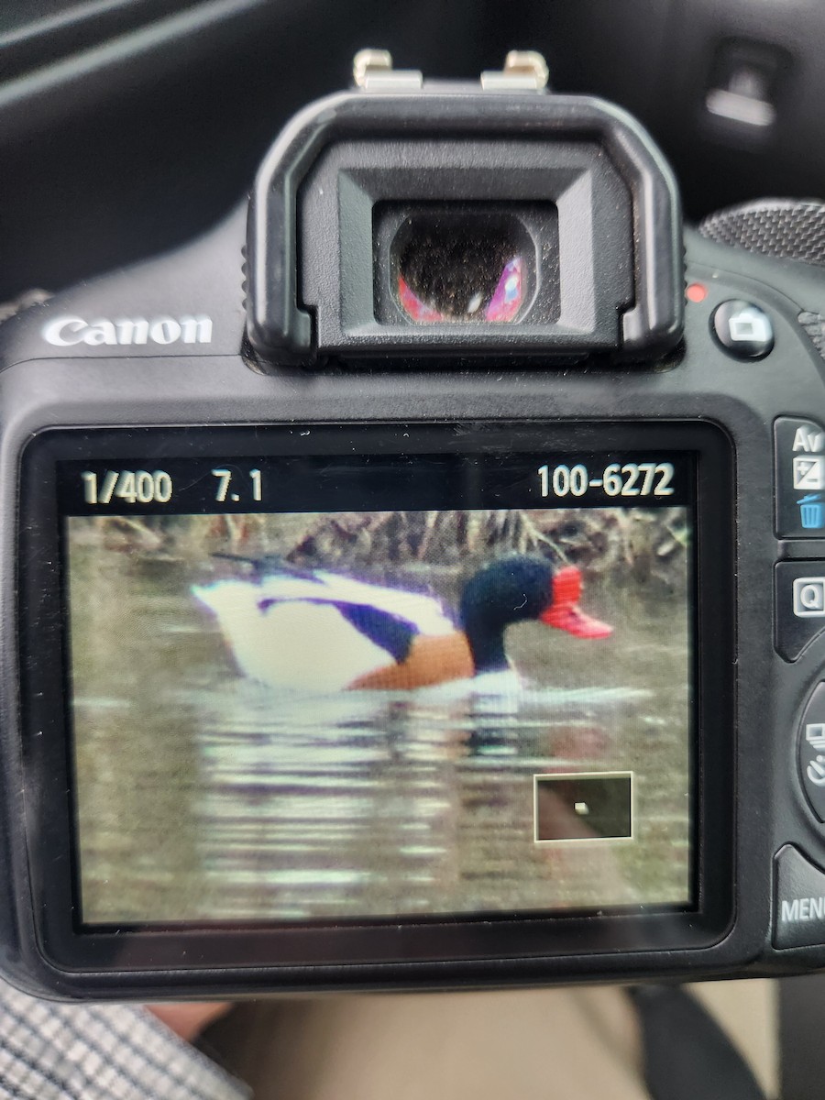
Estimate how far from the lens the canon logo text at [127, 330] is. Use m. Seen from the camera, the canon logo text at [127, 330] lies at a depth of 0.117 m.
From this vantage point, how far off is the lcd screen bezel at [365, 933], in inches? Relative to the camera, the lcd screen bezel at [365, 933] sits at a depth of 4.8 in.
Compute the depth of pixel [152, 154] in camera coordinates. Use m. Pixel [152, 154] lies at roughly 0.136 m from the camera.
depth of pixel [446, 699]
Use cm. Pixel [446, 699] lies at roughly 11.8 cm from the camera.
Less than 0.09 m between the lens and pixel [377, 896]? no
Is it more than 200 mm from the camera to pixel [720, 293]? no
